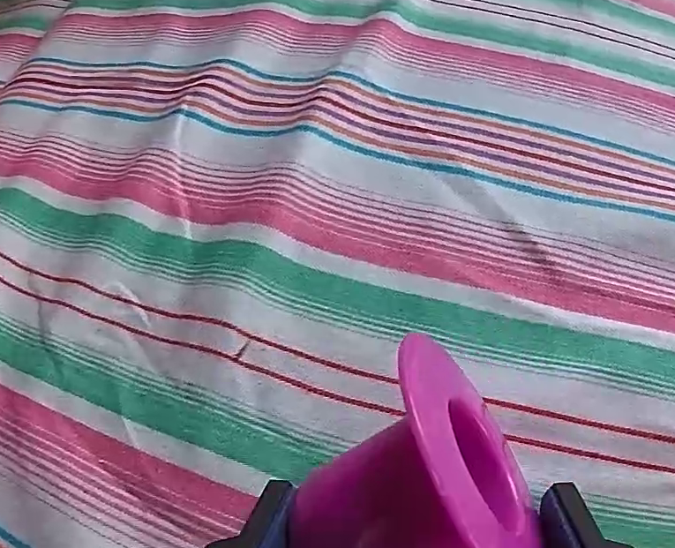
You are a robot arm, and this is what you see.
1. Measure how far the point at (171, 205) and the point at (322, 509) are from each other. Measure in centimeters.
Close to 11.4cm.
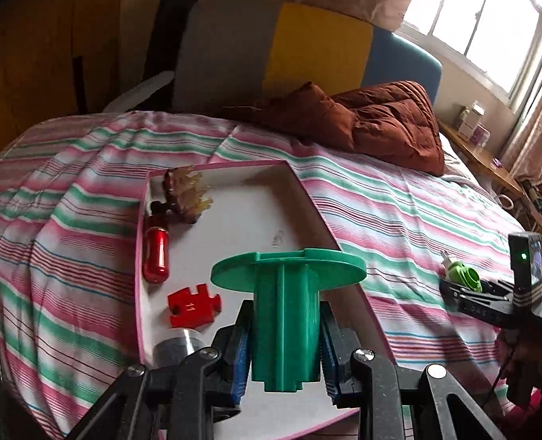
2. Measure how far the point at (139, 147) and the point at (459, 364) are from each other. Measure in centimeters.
Close to 56.5cm.
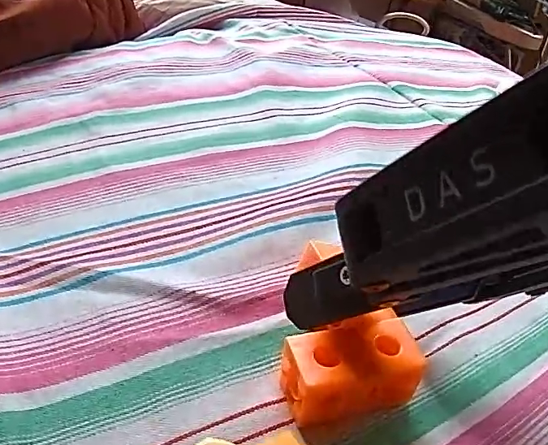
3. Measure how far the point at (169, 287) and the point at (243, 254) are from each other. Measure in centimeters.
Close to 3.5cm.
